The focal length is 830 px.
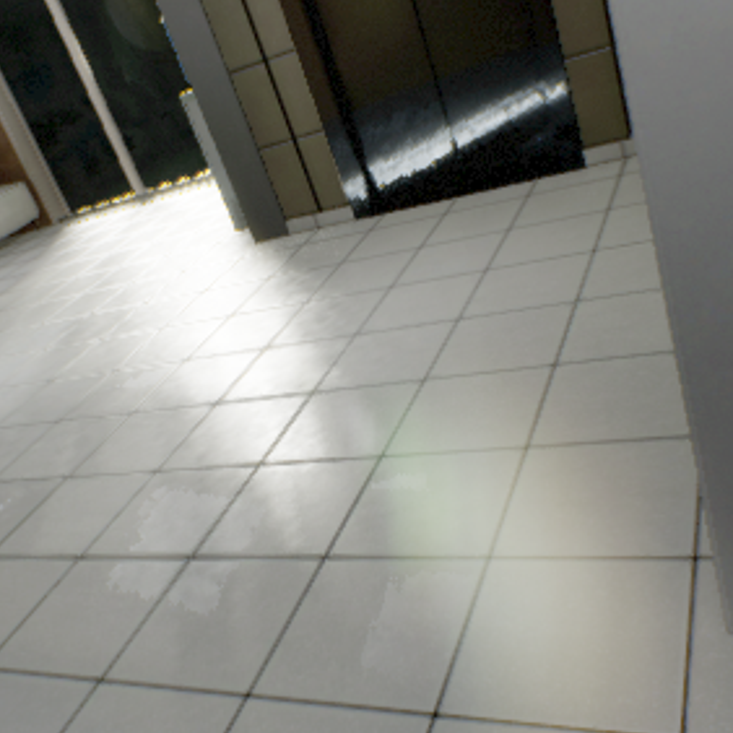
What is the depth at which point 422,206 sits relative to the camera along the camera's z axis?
5.32 m

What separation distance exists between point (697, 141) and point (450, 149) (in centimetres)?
408

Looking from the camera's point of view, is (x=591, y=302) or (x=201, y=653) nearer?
(x=201, y=653)

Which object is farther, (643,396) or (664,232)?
(643,396)

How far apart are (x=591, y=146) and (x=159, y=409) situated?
284 centimetres

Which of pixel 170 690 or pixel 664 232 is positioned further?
pixel 170 690

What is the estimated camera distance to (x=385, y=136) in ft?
17.5

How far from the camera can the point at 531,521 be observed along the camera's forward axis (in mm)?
2261

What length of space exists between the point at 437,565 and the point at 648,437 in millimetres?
727

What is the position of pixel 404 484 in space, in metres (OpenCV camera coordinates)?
(0.11, 0.38, 2.61)

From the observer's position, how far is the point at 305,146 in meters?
5.44

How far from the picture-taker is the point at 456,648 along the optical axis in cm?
194

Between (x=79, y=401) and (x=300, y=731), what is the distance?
283cm

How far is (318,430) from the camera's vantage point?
3.12m

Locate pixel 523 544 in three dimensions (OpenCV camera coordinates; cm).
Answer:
(41, 47, 219)

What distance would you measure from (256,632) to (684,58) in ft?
5.56

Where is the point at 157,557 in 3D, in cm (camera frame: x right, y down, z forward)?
(-70, 64, 270)

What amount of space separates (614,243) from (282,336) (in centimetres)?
161

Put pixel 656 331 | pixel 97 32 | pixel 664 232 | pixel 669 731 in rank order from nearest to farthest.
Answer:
pixel 664 232 < pixel 669 731 < pixel 656 331 < pixel 97 32

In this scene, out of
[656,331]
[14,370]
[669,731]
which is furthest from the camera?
[14,370]

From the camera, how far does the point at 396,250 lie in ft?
15.5

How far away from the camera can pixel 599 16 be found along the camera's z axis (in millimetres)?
4486

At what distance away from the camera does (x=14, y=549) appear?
3.07m
